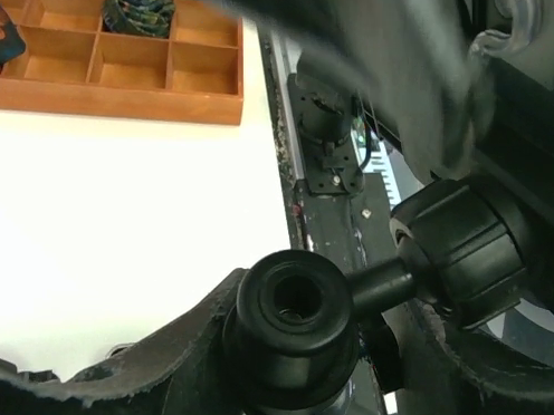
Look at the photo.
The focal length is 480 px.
1. how far away is the ball joint @ [460, 245] from the camera in this shot
Use inches.
About 4 inches
2. Would you say the point at [240, 52] sits under 60 inches away from the camera? Return a boolean.
True
3. From the camera, how far is the point at [226, 98] (inches)?
About 23 inches
4. Roughly how much farther back than the point at [215, 170] is the point at [248, 29] (inches)?
About 6 inches
